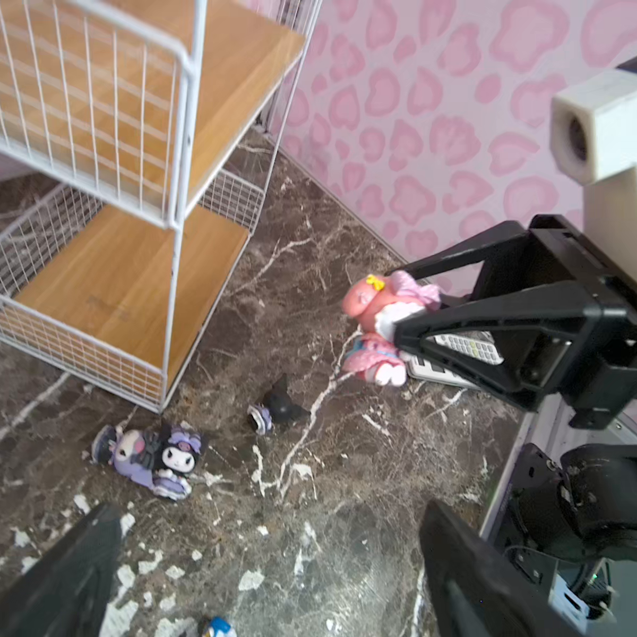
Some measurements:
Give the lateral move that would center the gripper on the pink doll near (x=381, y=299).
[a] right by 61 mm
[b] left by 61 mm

a

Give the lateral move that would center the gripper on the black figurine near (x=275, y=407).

right by 7 mm

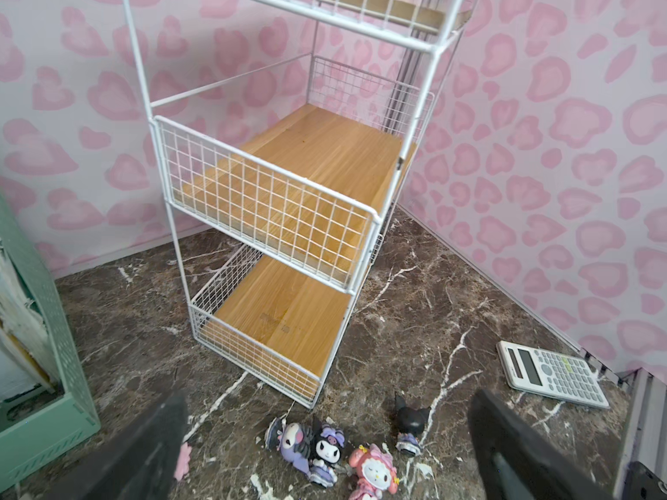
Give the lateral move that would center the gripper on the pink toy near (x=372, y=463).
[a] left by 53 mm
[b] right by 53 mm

b

